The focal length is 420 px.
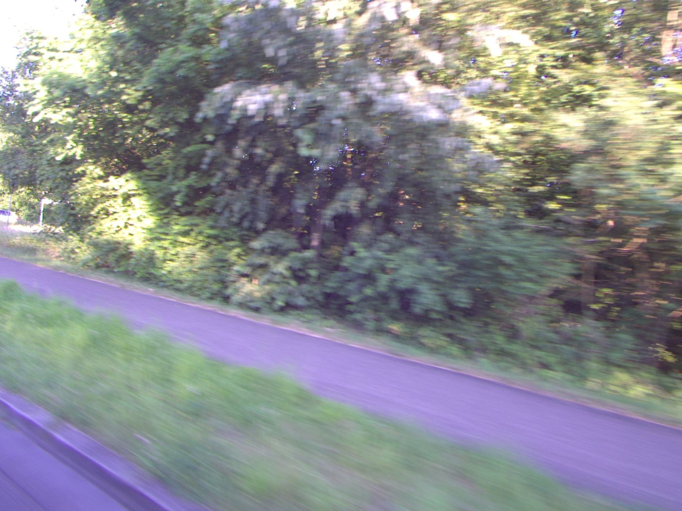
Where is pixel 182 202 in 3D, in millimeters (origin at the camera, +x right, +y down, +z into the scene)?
(-4012, -1295, 10664)

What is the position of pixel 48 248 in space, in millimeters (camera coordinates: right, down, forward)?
(-11070, -238, 15827)

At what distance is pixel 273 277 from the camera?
9.06 metres

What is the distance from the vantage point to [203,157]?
9941mm

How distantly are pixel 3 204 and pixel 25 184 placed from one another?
151 feet

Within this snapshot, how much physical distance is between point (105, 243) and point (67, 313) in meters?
7.25

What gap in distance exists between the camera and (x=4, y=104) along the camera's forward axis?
50.7ft

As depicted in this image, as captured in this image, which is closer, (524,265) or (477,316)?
(524,265)

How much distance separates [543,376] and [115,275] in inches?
451

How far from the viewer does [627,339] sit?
18.9 feet

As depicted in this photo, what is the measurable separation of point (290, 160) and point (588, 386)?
6168 millimetres

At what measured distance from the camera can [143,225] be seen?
11428mm

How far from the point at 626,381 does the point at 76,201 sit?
49.7ft

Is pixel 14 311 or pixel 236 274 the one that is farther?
pixel 236 274

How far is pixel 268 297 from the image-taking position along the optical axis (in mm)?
8911

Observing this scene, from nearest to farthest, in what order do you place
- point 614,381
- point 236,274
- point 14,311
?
1. point 14,311
2. point 614,381
3. point 236,274

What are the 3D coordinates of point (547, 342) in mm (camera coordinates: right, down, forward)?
(3269, 1325, 6647)

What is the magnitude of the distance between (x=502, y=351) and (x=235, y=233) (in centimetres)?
640

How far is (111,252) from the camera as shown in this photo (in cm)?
1231

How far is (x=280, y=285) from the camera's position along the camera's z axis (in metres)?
9.08

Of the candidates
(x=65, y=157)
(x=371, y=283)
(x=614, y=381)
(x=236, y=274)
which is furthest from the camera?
(x=65, y=157)

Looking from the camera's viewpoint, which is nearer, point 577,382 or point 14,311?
point 14,311

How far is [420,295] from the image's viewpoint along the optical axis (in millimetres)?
6730
